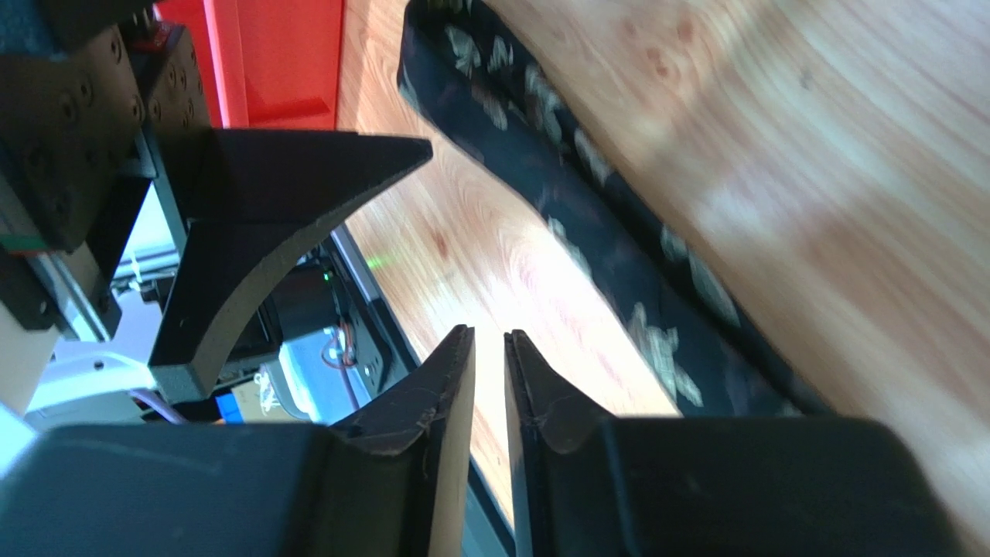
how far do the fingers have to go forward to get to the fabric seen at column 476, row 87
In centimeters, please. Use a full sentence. The along-axis distance from the fingertips to the fabric seen at column 476, row 87 works out to 7.5 centimeters.
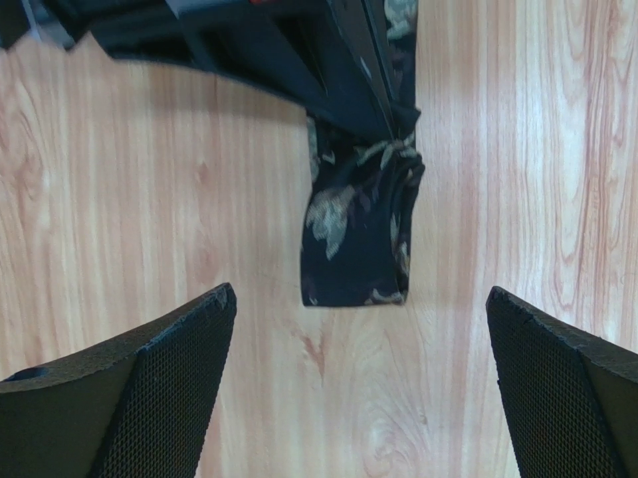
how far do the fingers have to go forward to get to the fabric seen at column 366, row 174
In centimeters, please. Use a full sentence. The along-axis distance from the fingertips to the fabric seen at column 366, row 174 works out to 6.8 centimeters.
